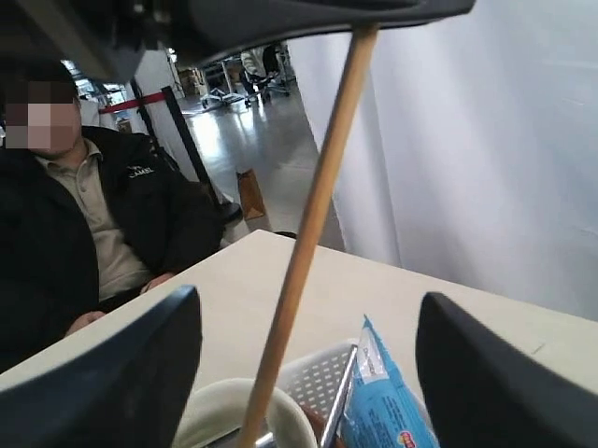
Prompt: Which of the basket located at column 321, row 379 and the seated person located at column 75, row 216 is at the greater distance from the camera?
Response: The seated person

Prompt: As seen in the photo, which lies farther from the camera: pixel column 107, row 299 or pixel column 234, row 72?
Response: Pixel column 234, row 72

Prompt: Is pixel column 168, row 204 farther from the camera than pixel column 293, row 186?
Response: No

Prompt: How far is pixel column 255, row 132 from where the picture was taken? A rough figure will do.
Response: Approximately 427 centimeters

Prompt: How much distance lies between the seated person located at column 75, row 216 and the basket located at column 321, row 379, point to point? A rough figure will do.
Response: Approximately 78 centimeters

Prompt: I need to know which of pixel column 512, row 265 and pixel column 245, row 119 is farther from the camera.
Response: Pixel column 245, row 119

